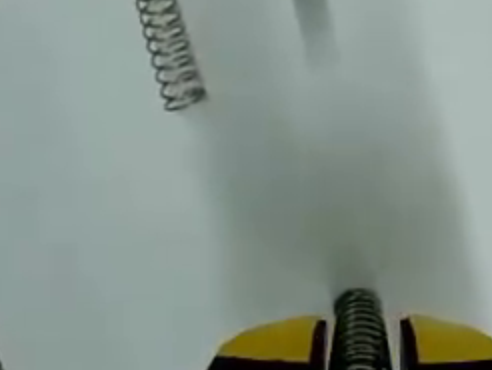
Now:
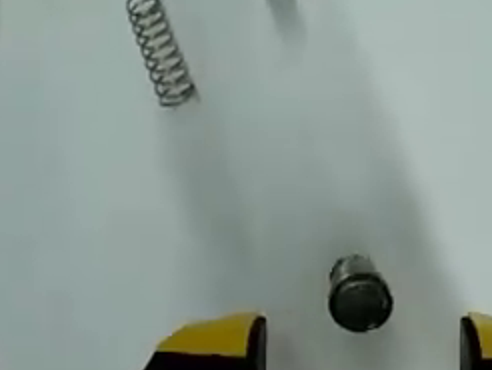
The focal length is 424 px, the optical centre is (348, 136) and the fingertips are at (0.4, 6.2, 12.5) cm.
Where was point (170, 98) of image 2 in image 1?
[177, 100]
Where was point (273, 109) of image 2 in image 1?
[290, 122]
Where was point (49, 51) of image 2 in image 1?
[51, 30]
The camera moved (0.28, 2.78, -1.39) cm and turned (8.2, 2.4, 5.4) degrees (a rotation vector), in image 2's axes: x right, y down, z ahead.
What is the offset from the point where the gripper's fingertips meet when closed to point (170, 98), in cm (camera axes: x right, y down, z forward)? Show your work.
Same point in image 1: (177, 100)
Lens distortion: large, but it has little effect on this depth
Corrected for the turn = (177, 100) rotated by (-8.2, -2.4, -5.4) degrees = (156, 178)
Shift in y = 178 - 98 = 80 px
Pixels from centre = 178 - 136 = 42 px
Depth = (focal length · move down - pixels from centre · move ahead) / shift = (424 · 2.78 - 42 · (-1.39)) / 80 = (1178.72 - (-58.38)) / 80 = 1237.1 / 80 = 15.5 cm
Right of the camera ≈ -6.9 cm
Down from the camera ≈ -1.5 cm
From the fingertips = (right, down, depth) - fingertips = (-6.9, -1.5, 15.5) - (0.4, 6.2, 12.5) = (-7.3, -7.7, 3.0) cm
Would closing now pinch that exact spot? no
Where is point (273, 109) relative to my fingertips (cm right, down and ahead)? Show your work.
Same point in image 1: (290, 122)
Lens distortion: small
Corrected for the turn = (290, 122) rotated by (-8.2, -2.4, -5.4) degrees = (273, 189)
Shift in y = 189 - 109 = 80 px
Pixels from centre = 189 - 136 = 53 px
Depth = (focal length · move down - pixels from centre · move ahead) / shift = (424 · 2.78 - 53 · (-1.39)) / 80 = (1178.72 - (-73.67)) / 80 = 1252.39 / 80 = 15.7 cm
Right of the camera = (x - centre x) · depth / focal length = (273 - 348) · 15.7 / 424 = -2.8 cm
Down from the camera = (y - centre y) · depth / focal length = (109 - 136) · 15.7 / 424 = -1.0 cm
From the fingertips = (right, down, depth) - fingertips = (-2.8, -1.0, 15.7) - (0.4, 6.2, 12.5) = (-3.2, -7.2, 3.2) cm
Would closing now pinch that exact spot? no
